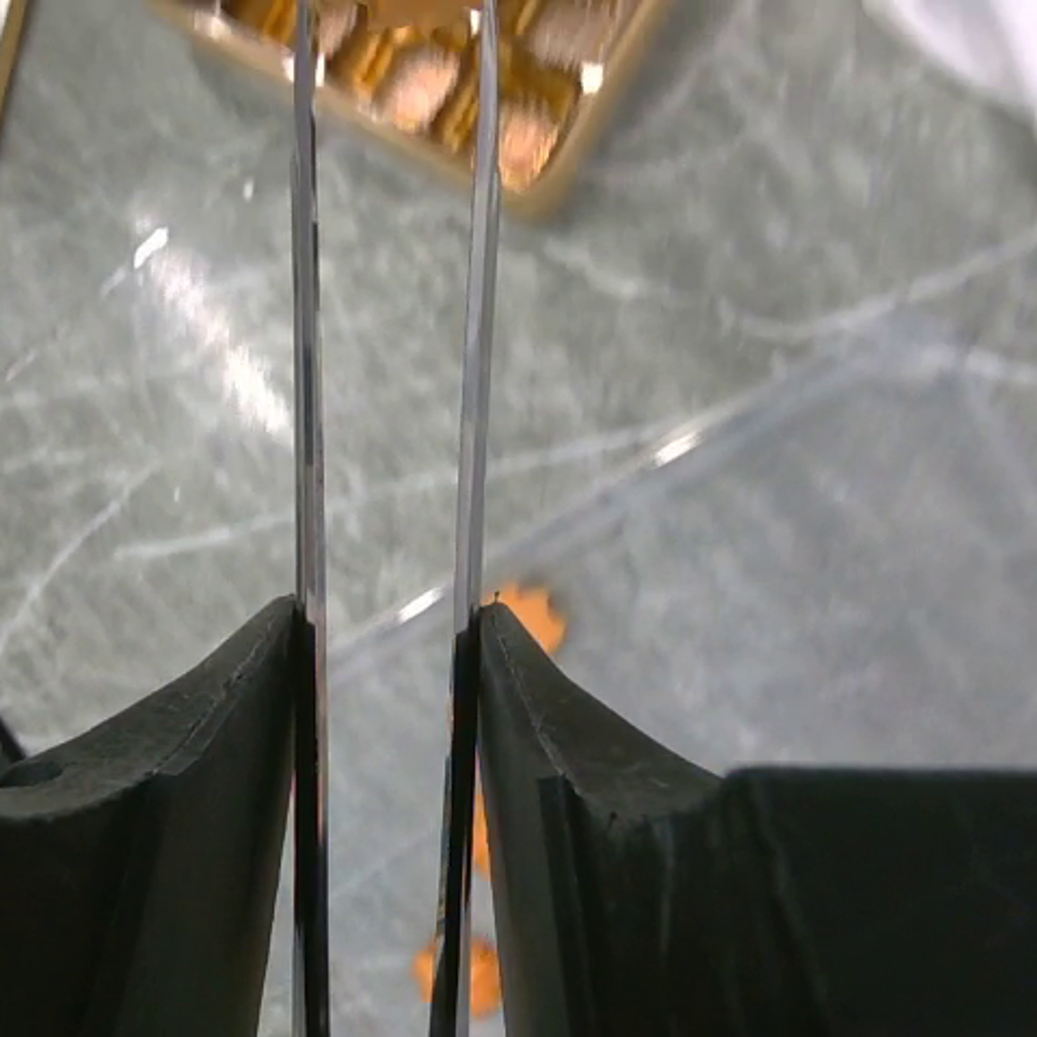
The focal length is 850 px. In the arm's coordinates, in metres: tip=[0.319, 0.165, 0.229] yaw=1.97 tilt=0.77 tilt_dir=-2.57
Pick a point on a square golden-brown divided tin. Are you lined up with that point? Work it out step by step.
Square golden-brown divided tin: pixel (405, 85)
Spot straight below the gripper: (495, 496)
Error right in the picture ≈ -0.031 m
Error up in the picture ≈ 0.155 m
Picture right, in the arm's axes = (cos(yaw), sin(yaw)) = (cos(1.97), sin(1.97)) = (-0.389, 0.921)
Picture up, in the arm's axes = (-sin(yaw), cos(yaw)) = (-0.921, -0.389)
Move = error right × picture right + error up × picture up = -0.031 × (-0.389, 0.921) + 0.155 × (-0.921, -0.389) = (-0.131, -0.089) m
New position = tip + move = (0.319, 0.165) + (-0.131, -0.089) = (0.188, 0.076) m
Length of the move = √((-0.131)² + (-0.089)²) = 0.158 m
Lined up (within 0.02 m)? 0.158 ≥ 0.02, so no
